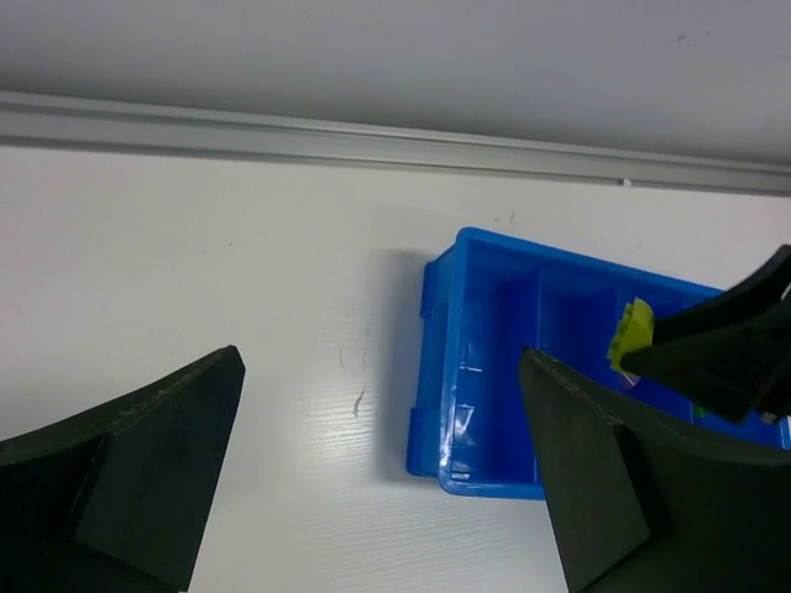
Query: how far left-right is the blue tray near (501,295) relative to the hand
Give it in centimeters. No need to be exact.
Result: right by 11 centimeters
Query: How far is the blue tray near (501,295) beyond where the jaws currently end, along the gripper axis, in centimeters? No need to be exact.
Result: 22 centimeters
